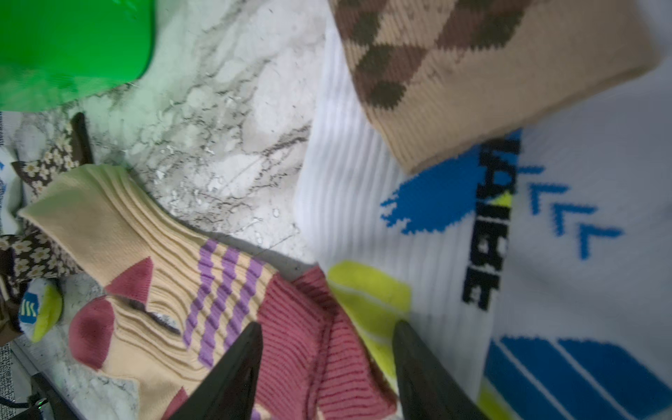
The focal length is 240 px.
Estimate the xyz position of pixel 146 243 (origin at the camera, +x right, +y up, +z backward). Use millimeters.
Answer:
(-160, -33, -209)

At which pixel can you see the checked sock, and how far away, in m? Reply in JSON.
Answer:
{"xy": [508, 65], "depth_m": 0.078}

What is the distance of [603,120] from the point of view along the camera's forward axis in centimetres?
7.2

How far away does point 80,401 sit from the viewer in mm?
325

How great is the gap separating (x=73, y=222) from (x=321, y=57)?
23.4 cm

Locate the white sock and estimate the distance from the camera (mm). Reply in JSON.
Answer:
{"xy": [563, 273], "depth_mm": 76}

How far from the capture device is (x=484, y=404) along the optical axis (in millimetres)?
84

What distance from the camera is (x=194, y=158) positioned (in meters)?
0.18

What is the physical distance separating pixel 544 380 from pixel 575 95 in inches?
3.33

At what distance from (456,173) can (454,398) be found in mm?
65

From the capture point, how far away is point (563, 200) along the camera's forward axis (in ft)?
0.25

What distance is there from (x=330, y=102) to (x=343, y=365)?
127 millimetres

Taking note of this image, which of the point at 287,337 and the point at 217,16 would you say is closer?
the point at 287,337

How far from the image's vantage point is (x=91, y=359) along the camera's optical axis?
0.758ft

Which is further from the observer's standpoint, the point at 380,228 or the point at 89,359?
the point at 89,359

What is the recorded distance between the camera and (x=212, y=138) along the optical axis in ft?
0.57

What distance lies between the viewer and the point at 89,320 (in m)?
0.23

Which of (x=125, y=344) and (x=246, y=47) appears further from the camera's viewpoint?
(x=125, y=344)

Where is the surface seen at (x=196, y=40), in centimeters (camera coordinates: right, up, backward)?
(-9.8, 11.4, -17.6)
